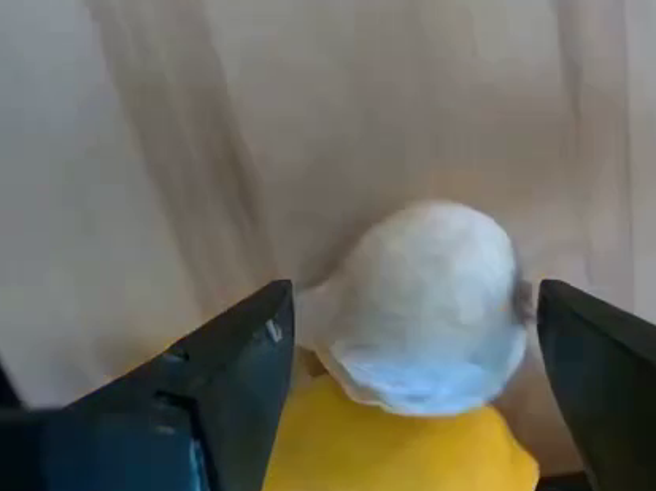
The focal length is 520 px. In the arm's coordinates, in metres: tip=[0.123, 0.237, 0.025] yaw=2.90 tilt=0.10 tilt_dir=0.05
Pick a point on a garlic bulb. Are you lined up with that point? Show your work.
Garlic bulb: pixel (431, 307)
Going straight down, the gripper lands at: (430, 306)
Error right in the picture ≈ 0.000 m
Error up in the picture ≈ 0.004 m
Picture right, in the arm's axes = (cos(yaw), sin(yaw)) = (cos(2.90), sin(2.90)) = (-0.971, 0.239)
Picture up, in the arm's axes = (-sin(yaw), cos(yaw)) = (-0.239, -0.971)
Move = error right * picture right + error up * picture up = 0.000 * (-0.971, 0.239) + 0.004 * (-0.239, -0.971) = (-0.001, -0.004) m
Target = tip + move = (0.123, 0.237) + (-0.001, -0.004) = (0.122, 0.233) m
Length of the move = sqrt((-0.001)^2 + (-0.004)^2) = 0.004 m
Lined up (within 0.02 m)? 0.004 < 0.02, so yes
